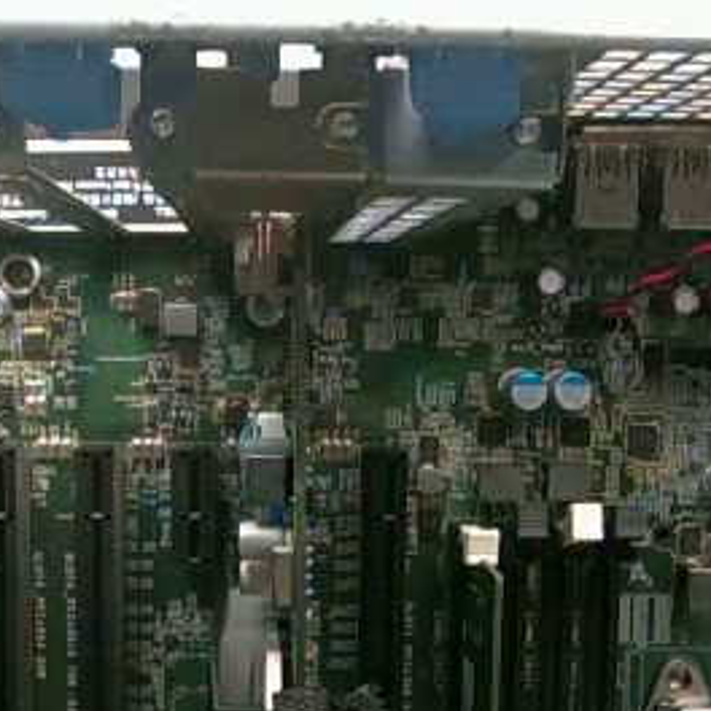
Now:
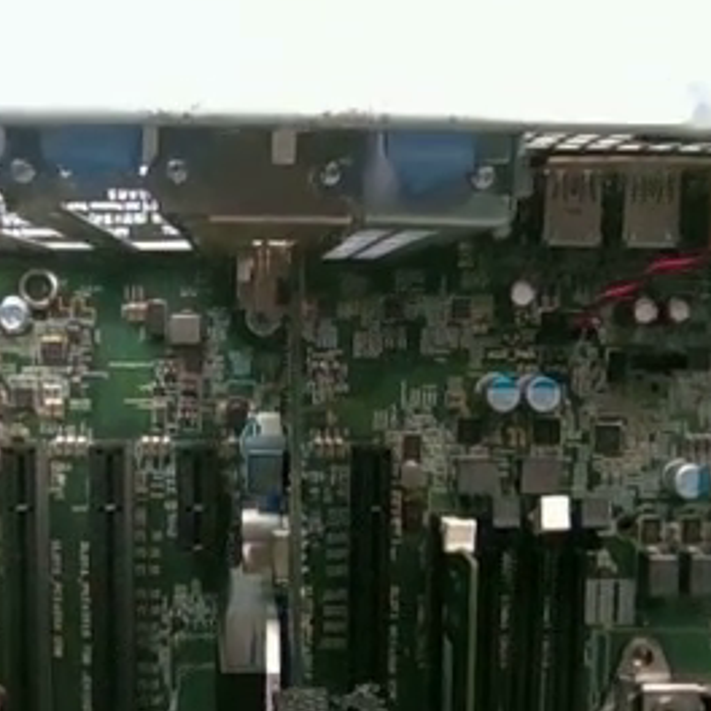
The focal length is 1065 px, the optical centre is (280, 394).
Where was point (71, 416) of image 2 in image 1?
[55, 415]
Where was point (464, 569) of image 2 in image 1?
[487, 583]
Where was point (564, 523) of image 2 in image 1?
[596, 533]
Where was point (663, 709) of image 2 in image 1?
out of view
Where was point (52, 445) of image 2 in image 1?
[34, 447]
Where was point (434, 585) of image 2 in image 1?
[453, 601]
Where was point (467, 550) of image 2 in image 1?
[490, 563]
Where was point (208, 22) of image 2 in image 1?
out of view
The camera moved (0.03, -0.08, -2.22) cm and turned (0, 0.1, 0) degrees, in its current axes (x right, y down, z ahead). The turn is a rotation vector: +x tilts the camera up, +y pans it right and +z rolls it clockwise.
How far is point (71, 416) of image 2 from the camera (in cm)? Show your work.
In image 1: (55, 415)
Lens distortion: small
Corrected for the turn = (55, 415) rotated by (0, -0.1, 0) degrees = (53, 415)
Parallax in x = 53 − 71 = -18 px
Pixels from centre = 53 − 280 = -227 px
Depth = (focal length × move right − pixels from centre × move ahead) ÷ parallax = (1065 × 0.03 − (-227) × (-2.22)) ÷ (-18) = (31.95 − 503.94) ÷ (-18) = -471.99 ÷ (-18) = 26.2 cm
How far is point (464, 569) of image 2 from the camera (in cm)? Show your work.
In image 1: (487, 583)
Lens distortion: small
Corrected for the turn = (487, 583) rotated by (0, -0.1, 0) degrees = (485, 583)
Parallax in x = 485 − 464 = 21 px
Pixels from centre = 485 − 280 = 205 px
Depth = (focal length × move right − pixels from centre × move ahead) ÷ parallax = (1065 × 0.03 − 205 × (-2.22)) ÷ 21 = (31.95 − (-455.1)) ÷ 21 = 487.05 ÷ 21 = 23.2 cm
